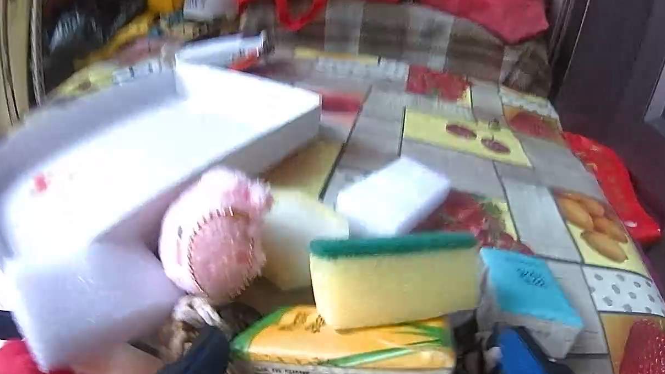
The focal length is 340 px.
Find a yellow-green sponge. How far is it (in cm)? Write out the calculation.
Position in the image: (367, 282)
Edge pixels: (313, 285), (479, 274)
Size in the image = √((479 − 313)² + (285 − 274)²) = 166 px
Physical size ≈ 5.6 cm
Depth = focal length × physical size / size in the image = 340 × 5.6 / 166 = 11.5 cm
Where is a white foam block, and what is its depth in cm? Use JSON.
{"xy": [388, 202], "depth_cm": 22.9}
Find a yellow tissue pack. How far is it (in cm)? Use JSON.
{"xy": [293, 364], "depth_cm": 9.7}
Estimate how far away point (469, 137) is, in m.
0.379
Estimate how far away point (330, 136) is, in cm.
33.1
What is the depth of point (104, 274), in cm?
12.4
